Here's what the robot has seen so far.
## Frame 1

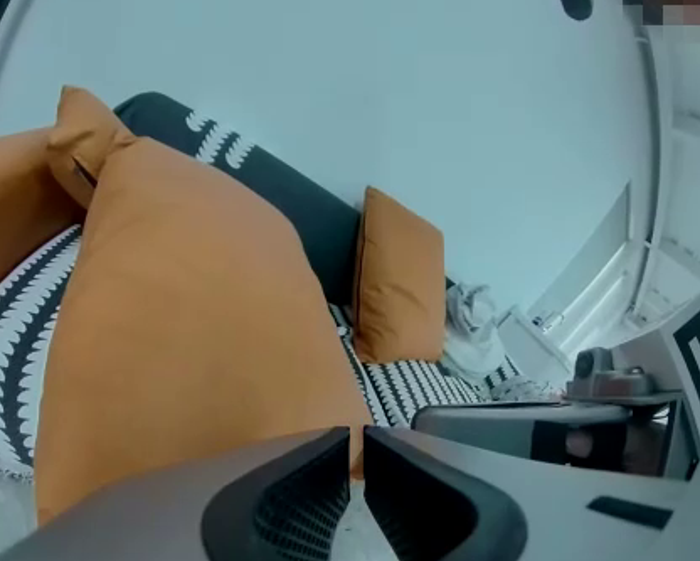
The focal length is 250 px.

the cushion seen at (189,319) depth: 7.2 inches
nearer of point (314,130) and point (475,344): Point (314,130)
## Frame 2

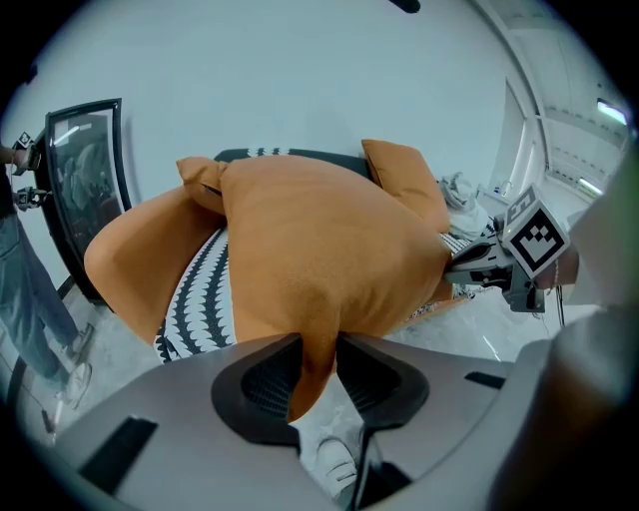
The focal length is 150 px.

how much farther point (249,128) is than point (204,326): 12.2 inches
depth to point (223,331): 8.4 inches
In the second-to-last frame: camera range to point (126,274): 6.9 inches
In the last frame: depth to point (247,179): 7.9 inches
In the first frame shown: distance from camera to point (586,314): 102.2 inches
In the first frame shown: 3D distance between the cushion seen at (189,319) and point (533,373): 70.4 inches
